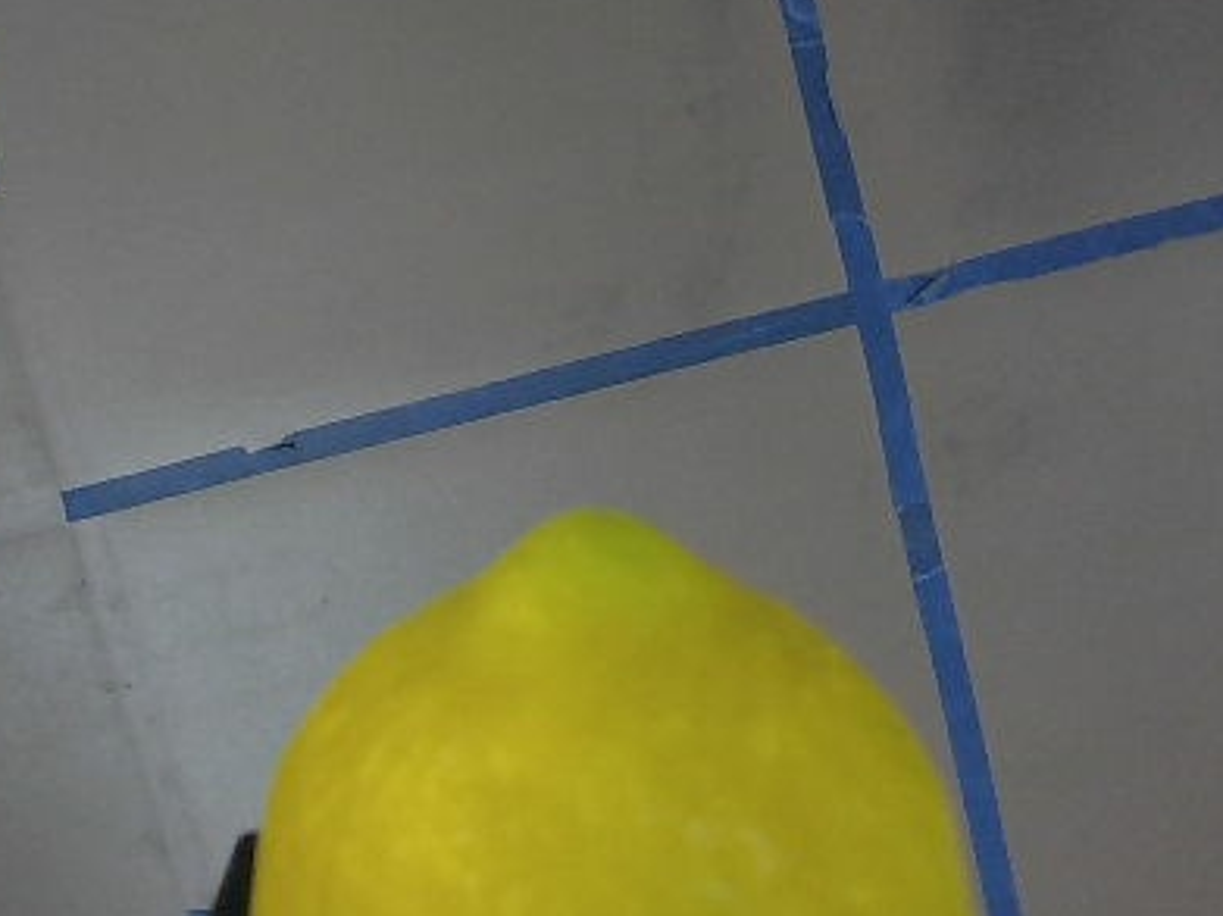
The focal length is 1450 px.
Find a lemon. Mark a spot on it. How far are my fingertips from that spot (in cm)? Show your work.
Where the fingertips would meet: at (570, 901), depth ≈ 16.0 cm
Lemon: at (614, 855), depth ≈ 9.7 cm
Ahead = object depth − fingertip depth = 9.7 − 16.0 = -6.3 cm
Right of the fingertips ≈ -0.2 cm
Down from the fingertips ≈ -2.6 cm
Total distance = √(ahead² + right² + down²) = √((-6.3)² + (-0.2)² + (-2.6)²) = 6.8 cm
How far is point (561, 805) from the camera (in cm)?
9.9
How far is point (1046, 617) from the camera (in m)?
0.438
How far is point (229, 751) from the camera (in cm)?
45.7
